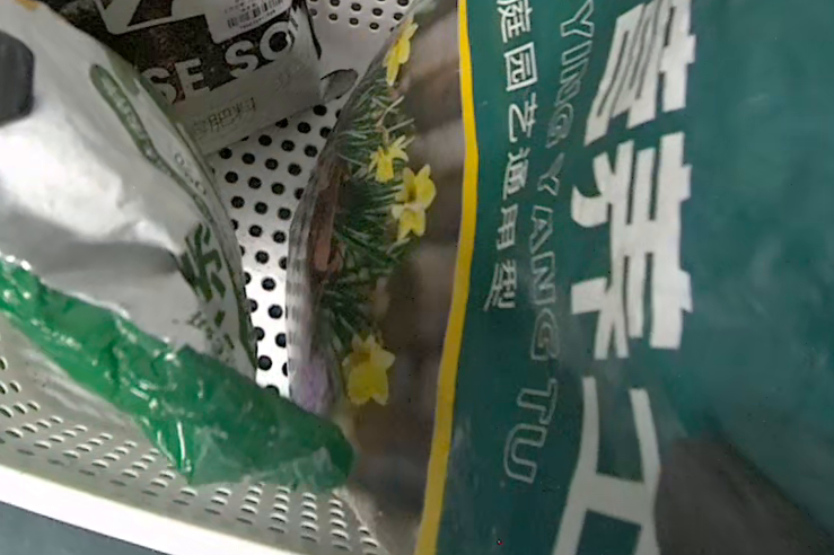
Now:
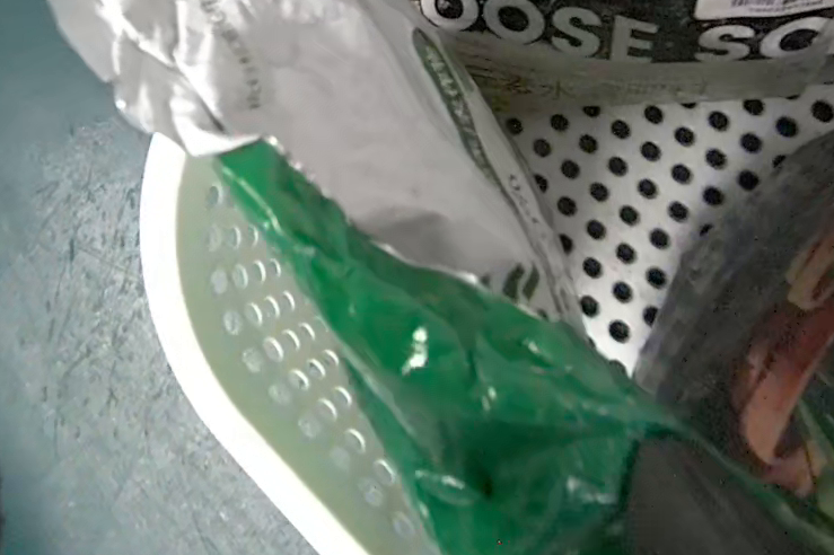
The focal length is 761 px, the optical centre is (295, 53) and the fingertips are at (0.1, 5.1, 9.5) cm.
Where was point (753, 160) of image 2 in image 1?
[314, 161]
